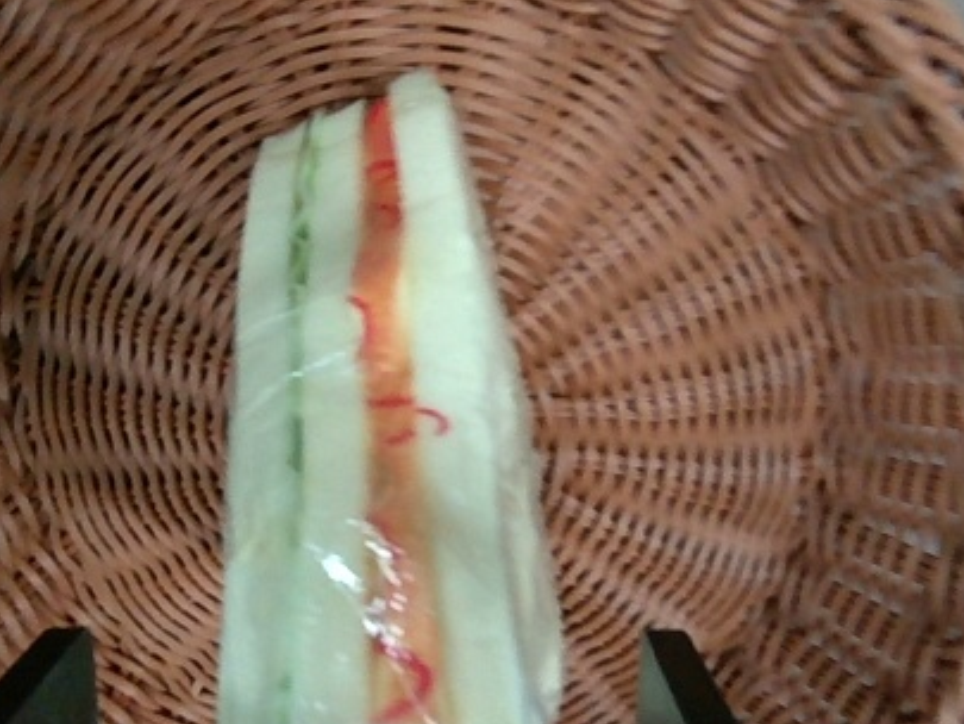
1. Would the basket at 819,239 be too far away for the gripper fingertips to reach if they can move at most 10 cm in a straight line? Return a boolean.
True
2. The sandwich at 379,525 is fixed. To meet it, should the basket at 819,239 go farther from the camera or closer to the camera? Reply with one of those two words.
Closer.
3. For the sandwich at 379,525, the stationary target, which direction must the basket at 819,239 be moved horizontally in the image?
Left.
